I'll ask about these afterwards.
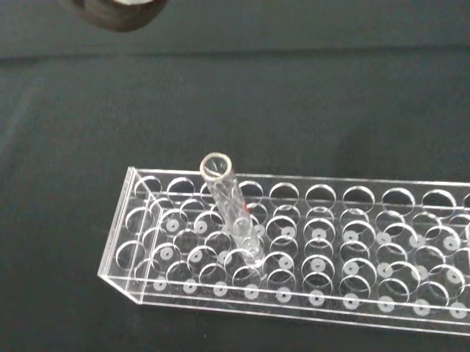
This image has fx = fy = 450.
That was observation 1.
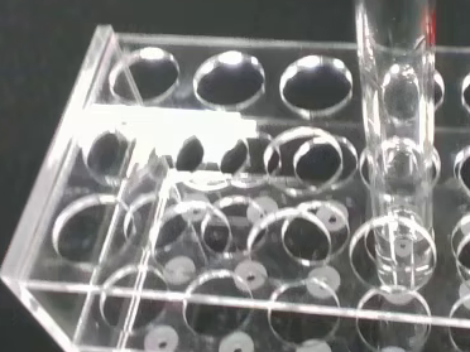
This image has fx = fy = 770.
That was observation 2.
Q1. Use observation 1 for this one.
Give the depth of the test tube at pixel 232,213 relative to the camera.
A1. 10.1in.

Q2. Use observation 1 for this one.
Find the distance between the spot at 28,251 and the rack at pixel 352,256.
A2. 10.5in.

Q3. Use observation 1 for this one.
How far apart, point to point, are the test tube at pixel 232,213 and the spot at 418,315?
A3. 6.3in.

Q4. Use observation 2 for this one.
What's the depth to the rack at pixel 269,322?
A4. 9.5in.

